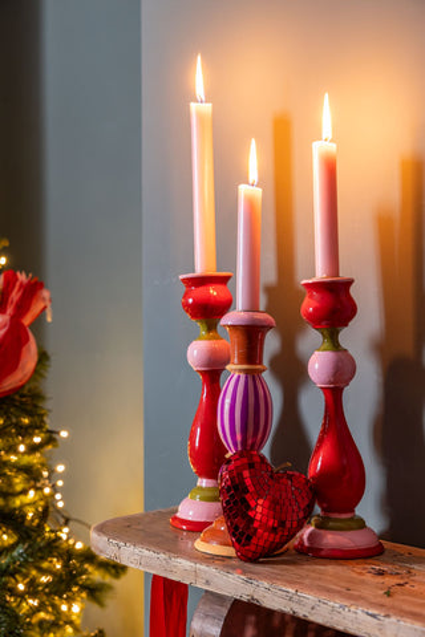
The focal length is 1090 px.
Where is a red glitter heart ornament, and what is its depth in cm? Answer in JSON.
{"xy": [262, 504], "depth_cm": 98.7}
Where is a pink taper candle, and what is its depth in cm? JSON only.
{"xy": [203, 181], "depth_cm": 116.8}
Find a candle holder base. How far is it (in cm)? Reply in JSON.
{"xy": [339, 539], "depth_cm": 101.3}
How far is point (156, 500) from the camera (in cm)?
138.6
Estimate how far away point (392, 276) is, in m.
1.091
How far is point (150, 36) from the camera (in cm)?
141.5
